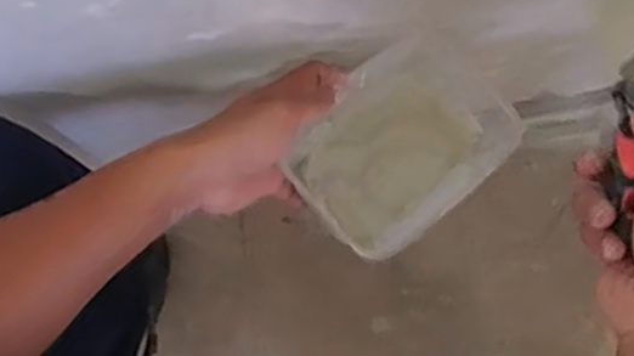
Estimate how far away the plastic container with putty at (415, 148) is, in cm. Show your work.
Edge pixels: (324, 221), (480, 73)
Real size: about 16.8 cm
Size in the image = sqrt((480 - 324)^2 + (221 - 73)^2) = 215 px
Focal length: about 760 px
Distance from the camera = focal length * real size / size in the image = 760 * 16.8 / 215 = 59.4 cm
